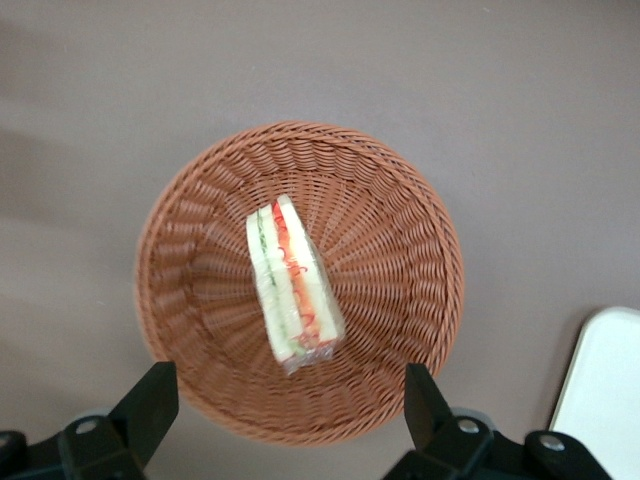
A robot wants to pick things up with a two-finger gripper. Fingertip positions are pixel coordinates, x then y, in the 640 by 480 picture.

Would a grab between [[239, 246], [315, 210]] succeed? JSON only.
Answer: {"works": false, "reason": "off_balance"}

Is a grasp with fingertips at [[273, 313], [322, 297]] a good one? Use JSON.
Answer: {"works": false, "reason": "too_narrow"}

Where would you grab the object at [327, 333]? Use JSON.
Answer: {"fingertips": [[247, 296], [330, 259]]}

